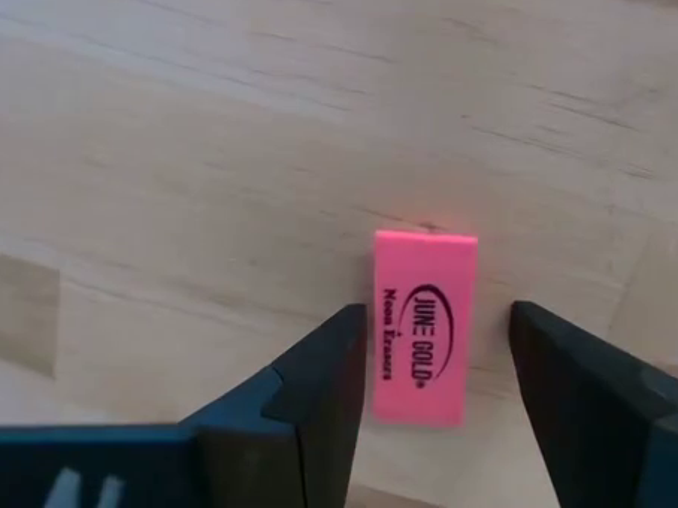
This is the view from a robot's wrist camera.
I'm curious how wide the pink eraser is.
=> Around 18 millimetres, I'd say.
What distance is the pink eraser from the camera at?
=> Roughly 93 millimetres from the viewpoint.
